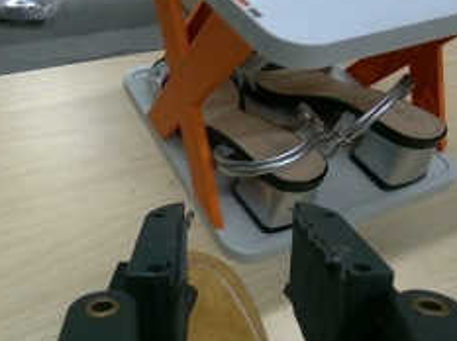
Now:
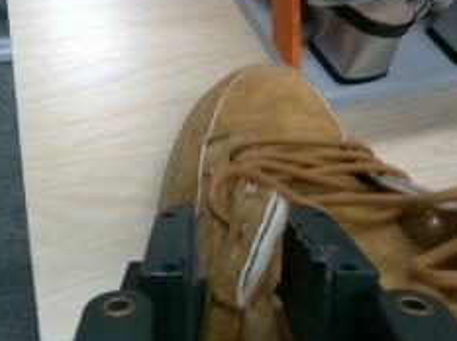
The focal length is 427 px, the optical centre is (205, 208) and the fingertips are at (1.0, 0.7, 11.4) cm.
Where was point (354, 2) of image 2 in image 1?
[262, 172]
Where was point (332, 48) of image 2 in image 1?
[254, 197]
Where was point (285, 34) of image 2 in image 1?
[204, 194]
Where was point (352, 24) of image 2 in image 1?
[266, 182]
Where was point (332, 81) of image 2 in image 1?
[258, 230]
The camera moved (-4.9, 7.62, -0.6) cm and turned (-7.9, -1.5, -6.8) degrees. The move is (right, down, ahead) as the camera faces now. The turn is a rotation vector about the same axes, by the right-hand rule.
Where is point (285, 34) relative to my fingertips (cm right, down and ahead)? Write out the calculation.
In image 1: (204, 194)
Lens distortion: small
Without the rotation = (204, 194) rotated by (7.9, 1.5, 6.8) degrees = (220, 135)
Parallax in y = 135 - 34 = 101 px
Pixels from centre = 135 - 208 = -73 px
Depth = (focal length · move down - pixels from centre · move ahead) / parallax = (427 · 7.62 - (-73) · (-0.6)) / 101 = (3253.74 - 43.8) / 101 = 3209.94 / 101 = 31.8 cm
Right of the camera = (x - centre x) · depth / focal length = (285 - 205) · 31.8 / 427 = 6.0 cm
Down from the camera = (y - centre y) · depth / focal length = (34 - 208) · 31.8 / 427 = -13.0 cm
From the fingertips = (right, down, depth) - fingertips = (6.0, -13.0, 31.8) - (1.0, 0.7, 11.4) = (5.0, -13.7, 20.4) cm
Between the fingers? no
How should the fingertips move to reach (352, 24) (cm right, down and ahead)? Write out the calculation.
In image 1: (266, 182)
Lens distortion: small
Without the rotation = (266, 182) rotated by (7.9, 1.5, 6.8) degrees = (285, 130)
Parallax in y = 130 - 24 = 106 px
Pixels from centre = 130 - 208 = -78 px
Depth = (focal length · move down - pixels from centre · move ahead) / parallax = (427 · 7.62 - (-78) · (-0.6)) / 106 = (3253.74 - 46.8) / 106 = 3206.94 / 106 = 30.3 cm
Right of the camera = (x - centre x) · depth / focal length = (352 - 205) · 30.3 / 427 = 10.4 cm
Down from the camera = (y - centre y) · depth / focal length = (24 - 208) · 30.3 / 427 = -13.1 cm
From the fingertips = (right, down, depth) - fingertips = (10.4, -13.1, 30.3) - (1.0, 0.7, 11.4) = (9.4, -13.8, 18.9) cm
Between the fingers? no
